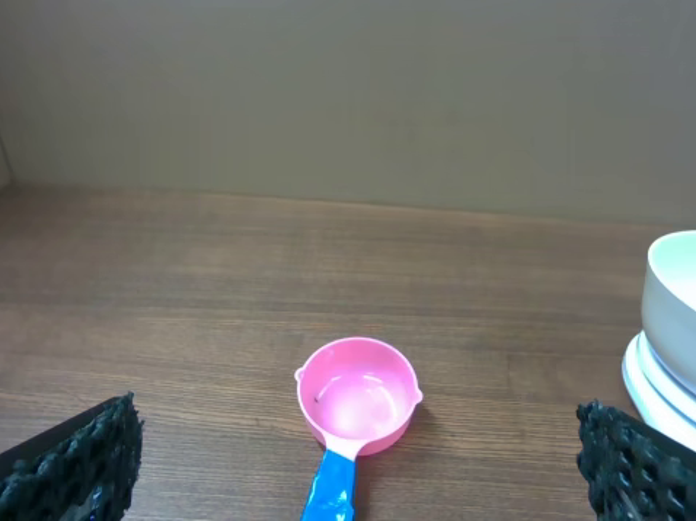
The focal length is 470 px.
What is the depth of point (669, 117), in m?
0.55
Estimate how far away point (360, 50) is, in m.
0.54
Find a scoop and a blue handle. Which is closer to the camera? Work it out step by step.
Scoop: pixel (358, 382), depth ≈ 32.6 cm
Blue handle: pixel (329, 499), depth ≈ 24.1 cm
Compare the depths: 24.1 < 32.6
Closer: blue handle
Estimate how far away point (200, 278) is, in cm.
45.8
